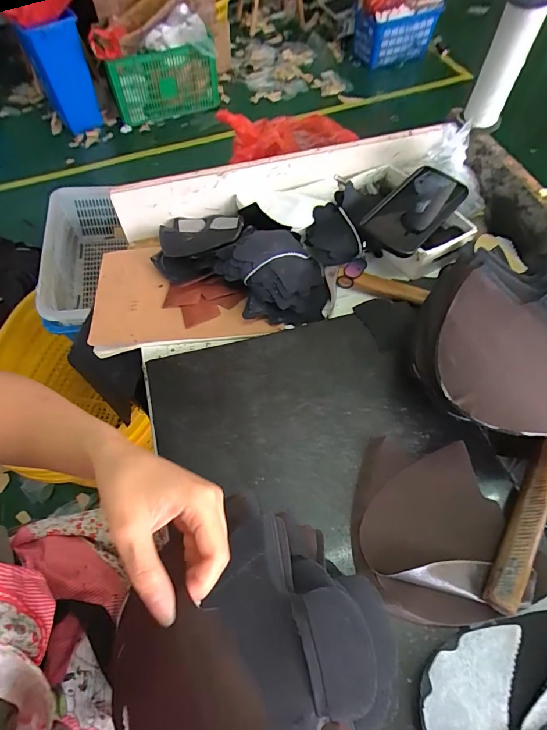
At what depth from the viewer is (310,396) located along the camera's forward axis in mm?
434

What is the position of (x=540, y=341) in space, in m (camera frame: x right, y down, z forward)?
(0.247, -0.018, 0.378)

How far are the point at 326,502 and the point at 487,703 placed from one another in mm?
187

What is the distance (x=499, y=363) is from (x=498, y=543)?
0.161 meters

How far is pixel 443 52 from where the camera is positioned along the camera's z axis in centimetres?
191.7

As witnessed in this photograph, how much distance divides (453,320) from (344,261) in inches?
7.70

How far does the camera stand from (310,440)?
0.406m

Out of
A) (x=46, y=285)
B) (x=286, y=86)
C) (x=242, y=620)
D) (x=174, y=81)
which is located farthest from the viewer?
(x=174, y=81)

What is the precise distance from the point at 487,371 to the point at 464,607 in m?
0.206

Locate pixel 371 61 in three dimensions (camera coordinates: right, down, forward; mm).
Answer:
(400, -1256, 1785)

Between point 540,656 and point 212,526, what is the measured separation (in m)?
0.285

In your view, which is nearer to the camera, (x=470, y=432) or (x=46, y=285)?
(x=470, y=432)

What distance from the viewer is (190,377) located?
0.455 meters

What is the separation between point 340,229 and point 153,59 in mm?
2147

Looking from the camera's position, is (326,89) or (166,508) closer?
(166,508)

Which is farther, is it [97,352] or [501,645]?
[97,352]

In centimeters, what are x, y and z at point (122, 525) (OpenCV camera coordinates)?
(-8.9, 9.5, 20.9)

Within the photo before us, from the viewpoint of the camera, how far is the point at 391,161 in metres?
0.606

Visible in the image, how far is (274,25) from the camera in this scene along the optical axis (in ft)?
5.838

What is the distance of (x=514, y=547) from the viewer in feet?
1.072

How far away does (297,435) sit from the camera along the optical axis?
0.408 metres

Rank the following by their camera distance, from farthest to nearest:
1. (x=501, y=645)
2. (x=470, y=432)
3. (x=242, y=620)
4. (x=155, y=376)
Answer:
(x=155, y=376) → (x=470, y=432) → (x=501, y=645) → (x=242, y=620)

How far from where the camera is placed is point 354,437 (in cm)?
40.9
